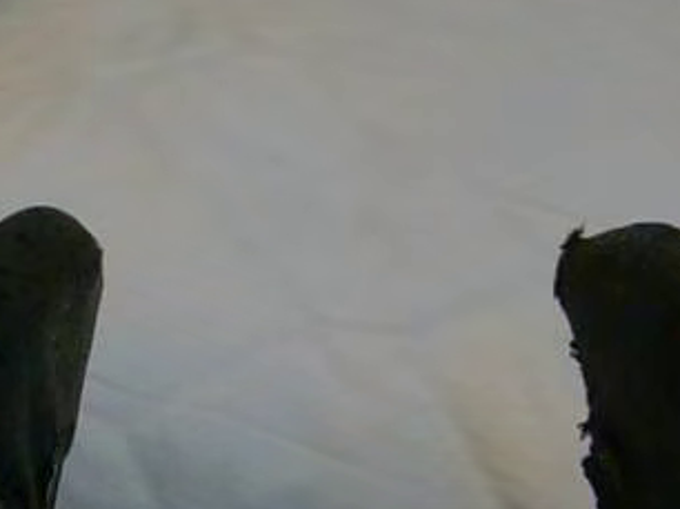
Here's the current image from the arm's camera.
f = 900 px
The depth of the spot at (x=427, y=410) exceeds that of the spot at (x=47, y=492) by 25.3 cm.
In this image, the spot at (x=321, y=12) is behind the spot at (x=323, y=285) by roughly 19.0 cm.
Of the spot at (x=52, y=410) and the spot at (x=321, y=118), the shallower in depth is the spot at (x=52, y=410).
